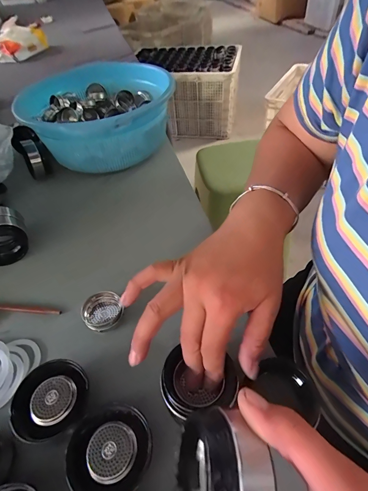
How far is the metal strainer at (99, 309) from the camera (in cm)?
33.8
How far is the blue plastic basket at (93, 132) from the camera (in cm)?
57.1
